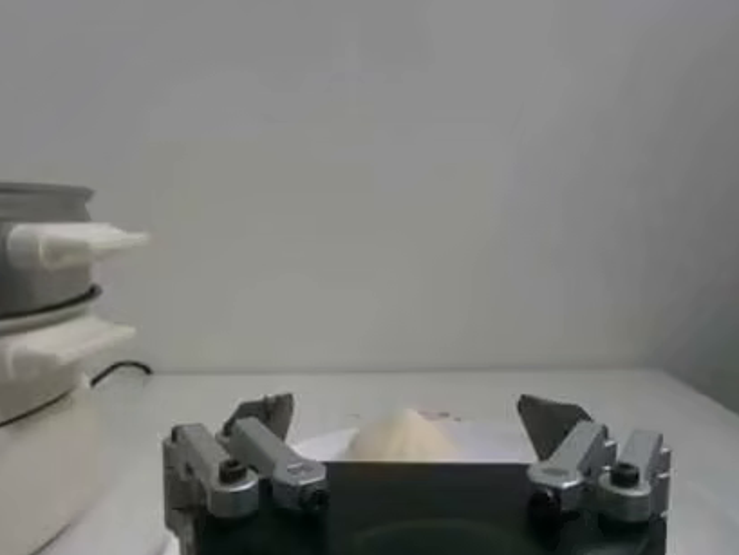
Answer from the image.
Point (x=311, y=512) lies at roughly 5.7 in from the camera.
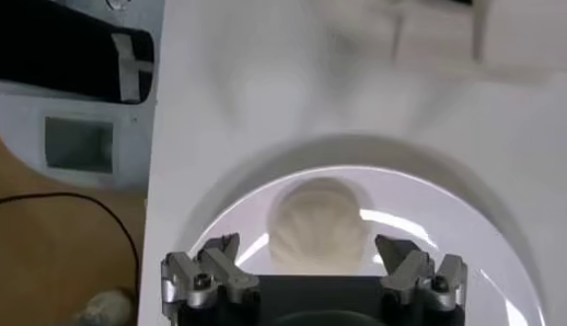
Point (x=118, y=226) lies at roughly 43.8 in from the camera.
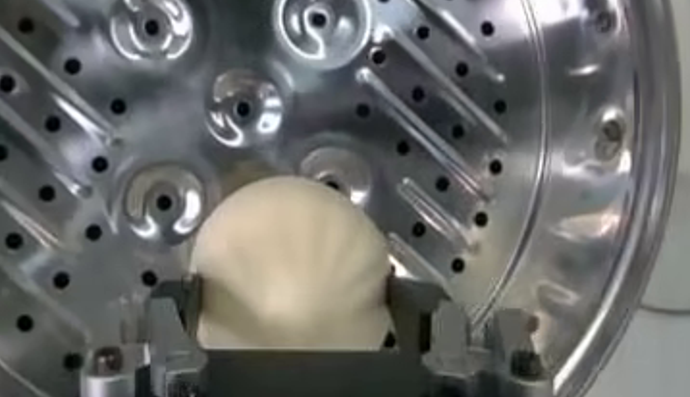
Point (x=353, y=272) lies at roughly 9.1 in from the camera.
